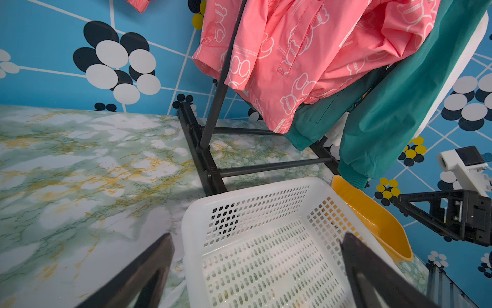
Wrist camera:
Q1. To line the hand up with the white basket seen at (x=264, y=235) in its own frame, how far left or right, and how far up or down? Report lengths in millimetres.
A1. right by 21 mm, down by 242 mm

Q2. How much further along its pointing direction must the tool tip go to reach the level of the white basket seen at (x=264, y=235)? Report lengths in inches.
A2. approx. 7.3 in

